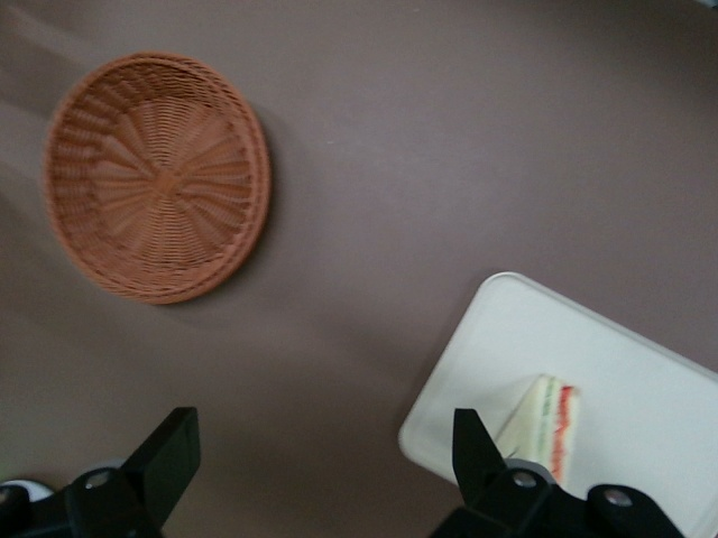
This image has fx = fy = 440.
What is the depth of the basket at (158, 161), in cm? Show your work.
Actual span ≈ 28.9 cm
Opposite edges: (157, 53), (157, 303)
Span in pixels = 303 - 53 = 250 px
Distance from the camera = focal length * actual span / span in pixels = 440 * 28.9 / 250 = 50.9 cm
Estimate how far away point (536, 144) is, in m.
0.502
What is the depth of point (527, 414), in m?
0.514
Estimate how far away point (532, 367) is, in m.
0.523
